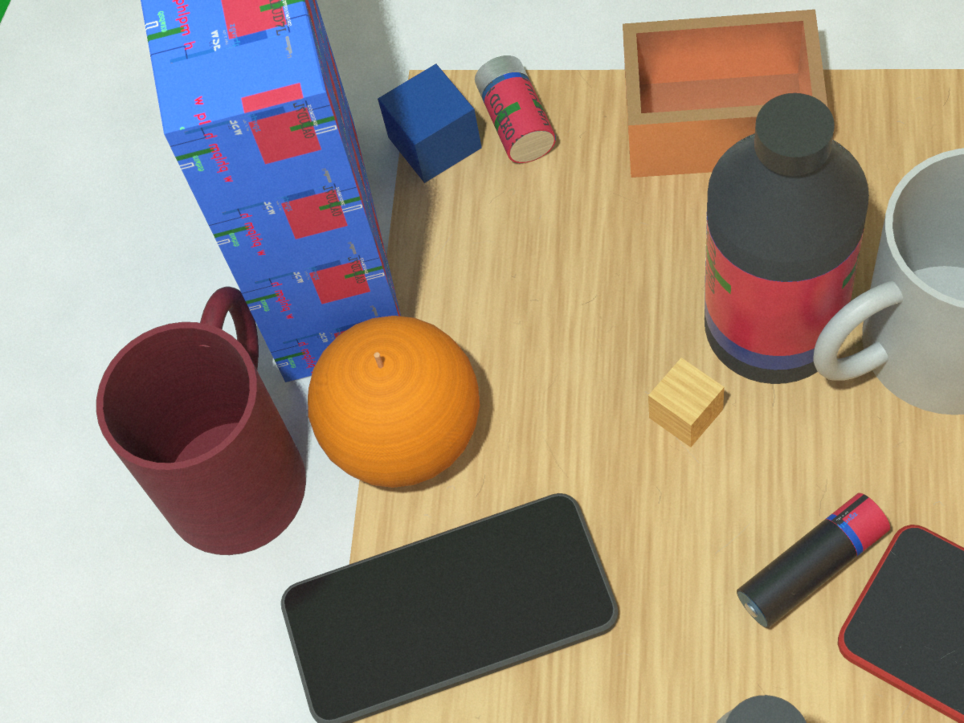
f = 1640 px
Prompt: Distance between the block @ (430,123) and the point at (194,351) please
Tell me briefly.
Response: About 17.7 centimetres apart.

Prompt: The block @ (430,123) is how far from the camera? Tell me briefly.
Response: Estimated at 80.6 centimetres.

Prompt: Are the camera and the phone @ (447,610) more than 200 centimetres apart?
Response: No.

